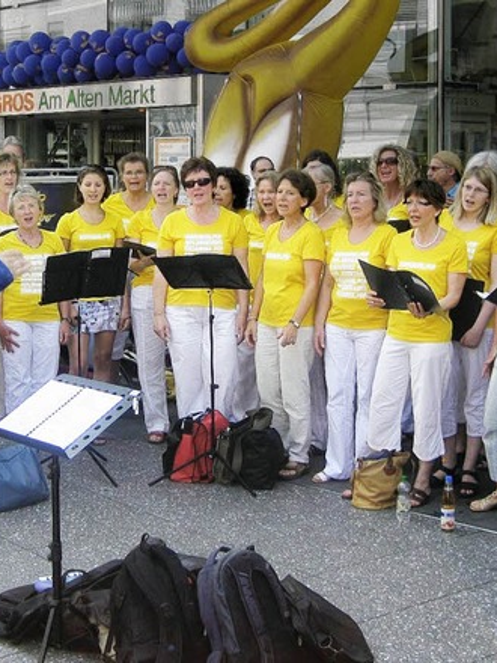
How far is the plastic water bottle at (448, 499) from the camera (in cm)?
678.9
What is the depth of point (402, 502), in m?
7.098
